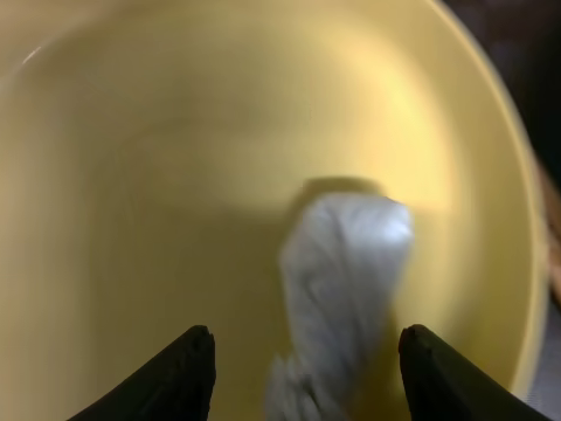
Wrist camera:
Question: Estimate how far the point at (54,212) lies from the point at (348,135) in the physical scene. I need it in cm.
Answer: 9.7

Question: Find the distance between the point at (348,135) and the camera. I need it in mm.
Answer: 111

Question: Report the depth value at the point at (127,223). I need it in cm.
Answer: 12.5

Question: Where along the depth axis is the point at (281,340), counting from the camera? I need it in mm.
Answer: 105

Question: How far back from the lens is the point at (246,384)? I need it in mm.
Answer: 105

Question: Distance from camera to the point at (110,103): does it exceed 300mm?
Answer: no

